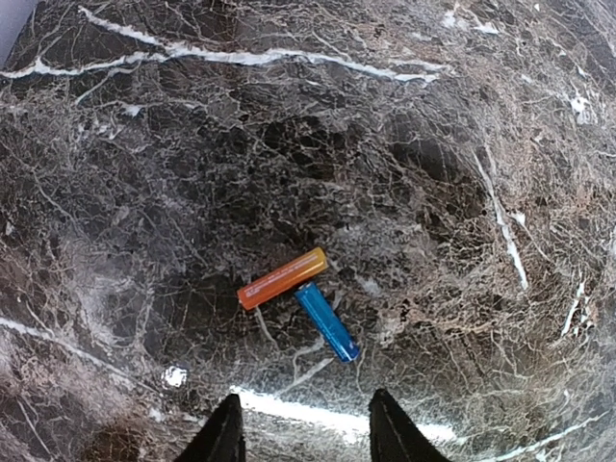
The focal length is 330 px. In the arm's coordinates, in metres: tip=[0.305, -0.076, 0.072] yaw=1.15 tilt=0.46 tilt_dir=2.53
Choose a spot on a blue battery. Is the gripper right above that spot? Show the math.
Blue battery: at (309, 295)
Spot straight below the gripper: (295, 348)
Error right in the image ≈ 0.007 m
Error up in the image ≈ 0.027 m
Image right, in the arm's axes = (cos(yaw), sin(yaw)) = (cos(1.15), sin(1.15)) = (0.408, 0.913)
Image up, in the arm's axes = (-sin(yaw), cos(yaw)) = (-0.913, 0.408)
Move = error right × image right + error up × image up = 0.007 × (0.408, 0.913) + 0.027 × (-0.913, 0.408) = (-0.022, 0.017) m
Goal = tip + move = (0.305, -0.076) + (-0.022, 0.017) = (0.283, -0.059) m
Distance to move = √((-0.022)² + 0.017²) = 0.028 m
Lined up (within 0.02 m)? 0.028 ≥ 0.02, so no
